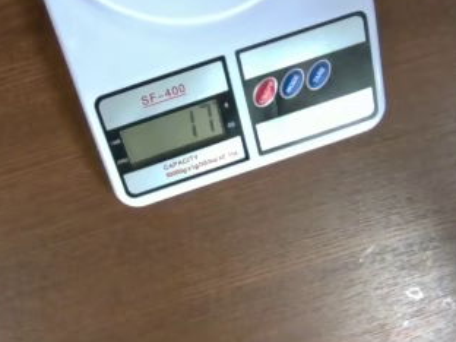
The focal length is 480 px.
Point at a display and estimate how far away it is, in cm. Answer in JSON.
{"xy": [187, 127], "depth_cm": 24.4}
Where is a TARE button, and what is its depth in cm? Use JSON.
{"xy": [291, 86], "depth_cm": 24.3}
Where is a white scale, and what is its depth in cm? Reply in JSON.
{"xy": [222, 51], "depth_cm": 23.2}
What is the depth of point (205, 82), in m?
0.237
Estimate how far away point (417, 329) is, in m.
0.310
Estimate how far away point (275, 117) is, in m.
0.248
